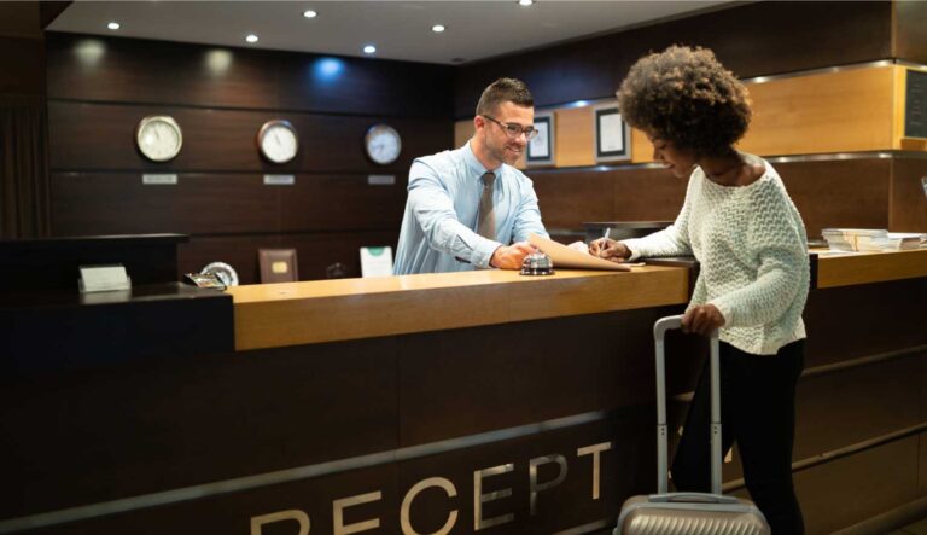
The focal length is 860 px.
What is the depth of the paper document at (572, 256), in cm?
232.2
